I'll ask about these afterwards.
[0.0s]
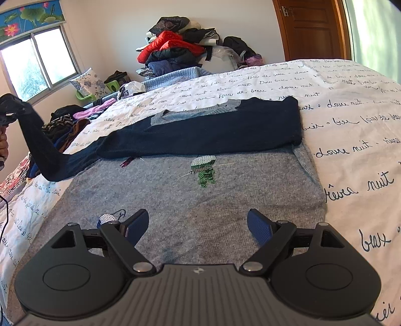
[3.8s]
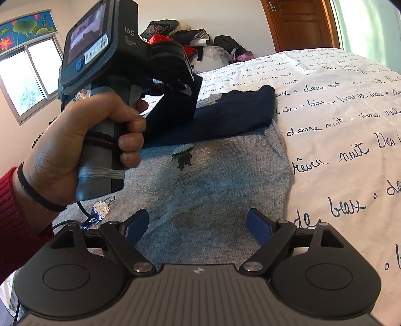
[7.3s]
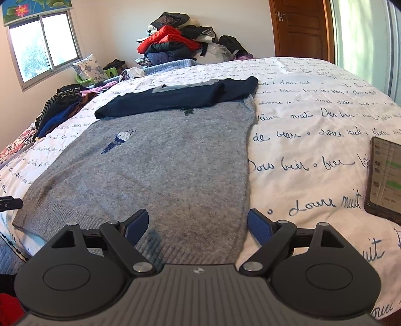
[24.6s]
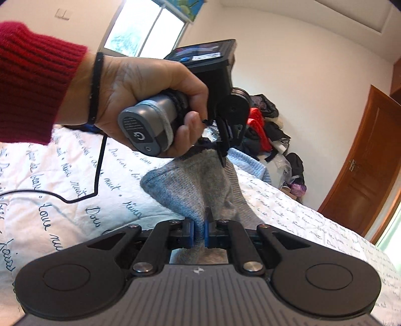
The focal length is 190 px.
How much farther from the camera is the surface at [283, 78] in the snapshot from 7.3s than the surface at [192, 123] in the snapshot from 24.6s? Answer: 282 mm
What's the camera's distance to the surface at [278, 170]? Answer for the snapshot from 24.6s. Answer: 1878 mm
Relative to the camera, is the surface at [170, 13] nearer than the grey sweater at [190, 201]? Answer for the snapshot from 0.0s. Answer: No
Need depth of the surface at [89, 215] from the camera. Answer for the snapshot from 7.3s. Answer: 192 mm
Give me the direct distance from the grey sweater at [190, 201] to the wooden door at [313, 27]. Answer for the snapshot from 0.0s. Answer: 2677 mm
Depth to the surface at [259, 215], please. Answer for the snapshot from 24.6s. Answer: 407 mm
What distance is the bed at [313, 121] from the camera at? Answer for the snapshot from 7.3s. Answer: 268 mm
